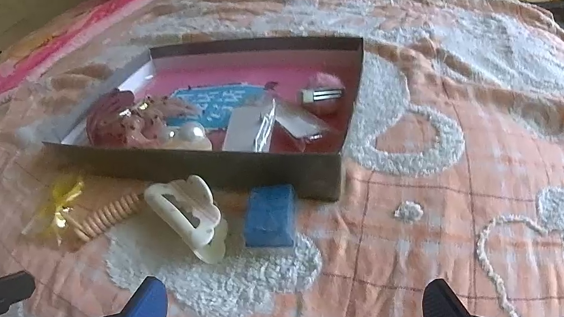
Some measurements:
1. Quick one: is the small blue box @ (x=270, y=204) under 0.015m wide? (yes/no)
No.
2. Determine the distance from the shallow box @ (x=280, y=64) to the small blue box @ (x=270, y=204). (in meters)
About 0.247m.
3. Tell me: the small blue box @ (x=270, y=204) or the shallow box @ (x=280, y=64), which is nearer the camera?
The small blue box.
